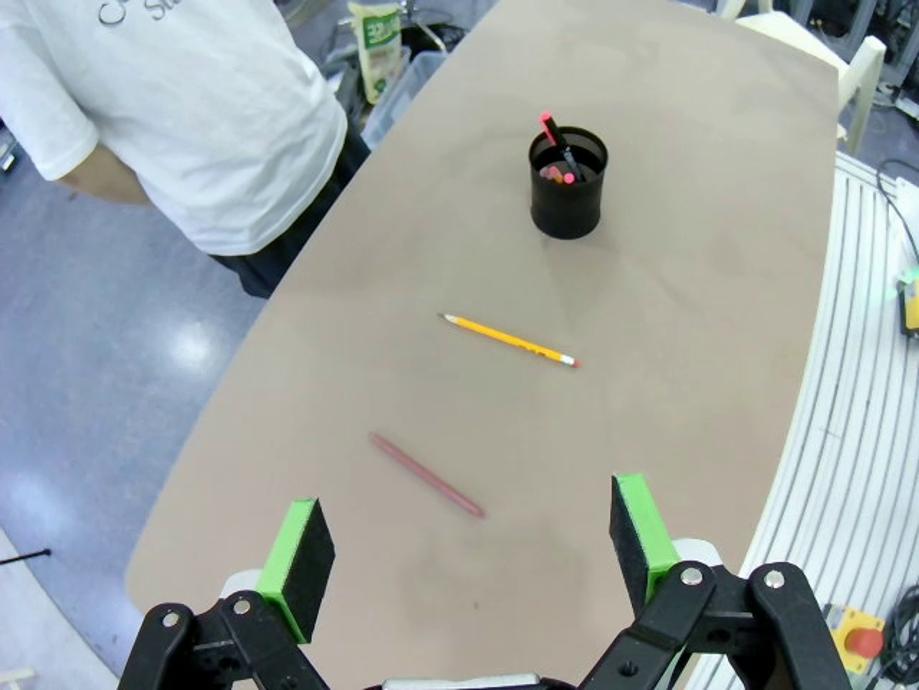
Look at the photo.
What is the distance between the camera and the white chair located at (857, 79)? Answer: It's about 78.1 cm away.
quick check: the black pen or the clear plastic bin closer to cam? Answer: It looks like the black pen is nearer.
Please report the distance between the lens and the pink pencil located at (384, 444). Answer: I'd estimate 52.4 cm.
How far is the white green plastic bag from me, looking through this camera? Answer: That's 166.3 cm.
